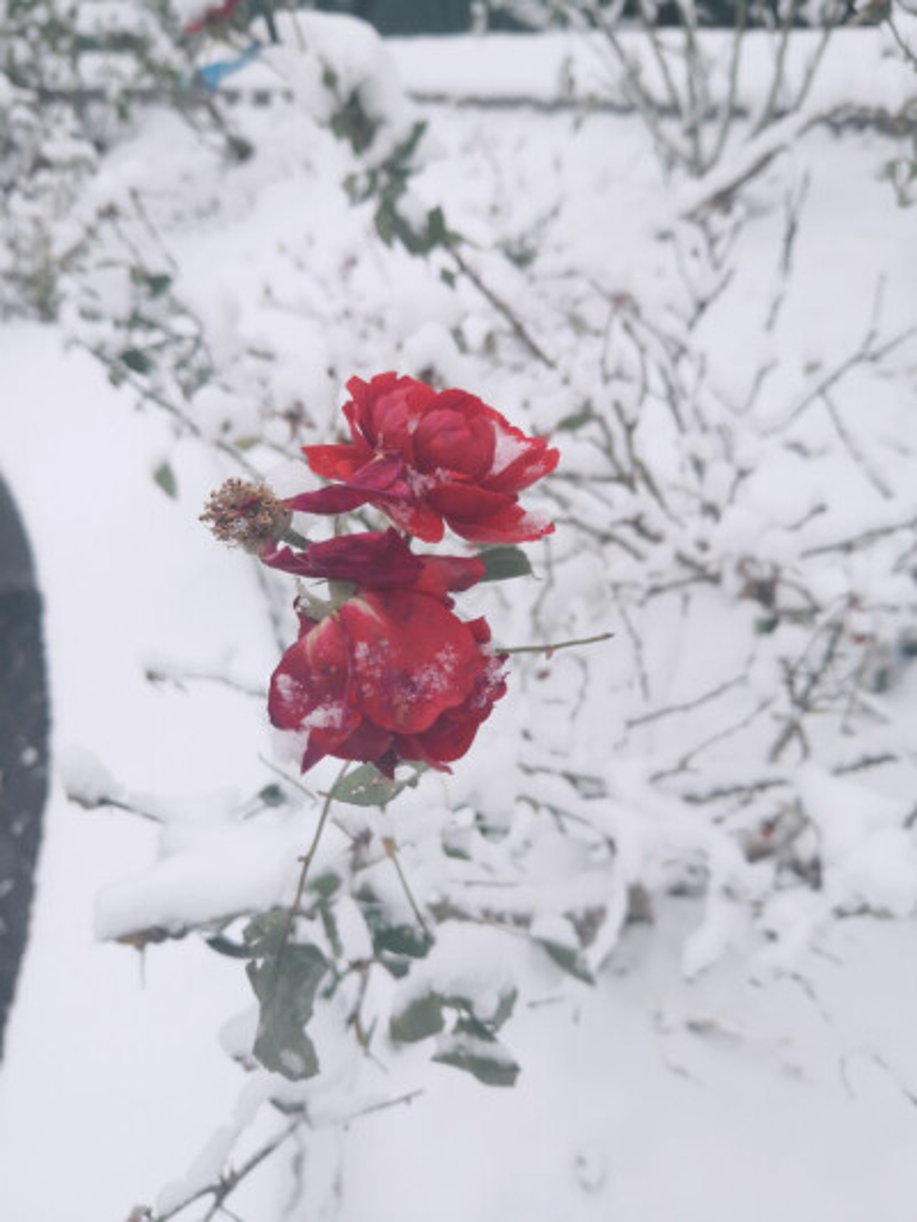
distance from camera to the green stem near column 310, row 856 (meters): 0.303
